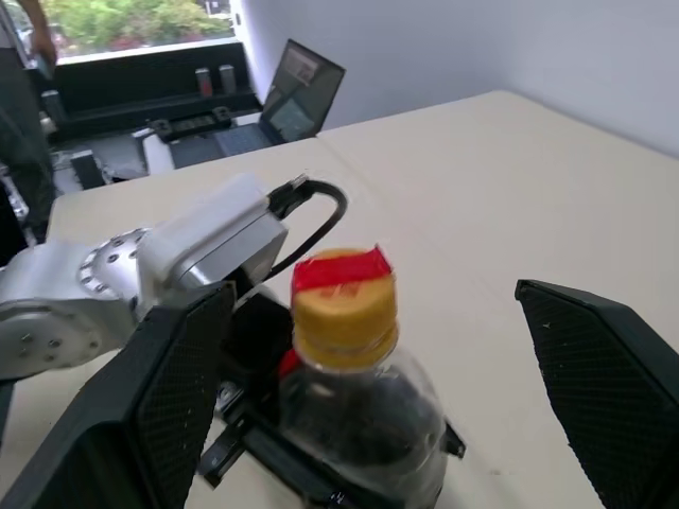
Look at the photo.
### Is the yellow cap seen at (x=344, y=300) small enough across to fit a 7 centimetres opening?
Yes

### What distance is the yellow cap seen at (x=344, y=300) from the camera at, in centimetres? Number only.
10.6

